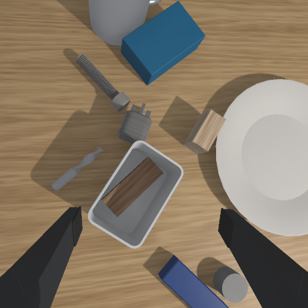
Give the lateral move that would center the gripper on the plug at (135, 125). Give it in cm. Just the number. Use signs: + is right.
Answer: -1.2
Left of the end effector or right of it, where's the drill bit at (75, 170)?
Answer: left
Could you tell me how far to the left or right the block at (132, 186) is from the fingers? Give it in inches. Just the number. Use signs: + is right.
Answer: -0.6
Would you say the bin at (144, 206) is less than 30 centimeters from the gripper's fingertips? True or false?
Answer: True.
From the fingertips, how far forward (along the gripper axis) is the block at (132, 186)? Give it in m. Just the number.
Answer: 0.146
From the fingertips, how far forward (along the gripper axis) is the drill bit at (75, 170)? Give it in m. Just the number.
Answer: 0.157
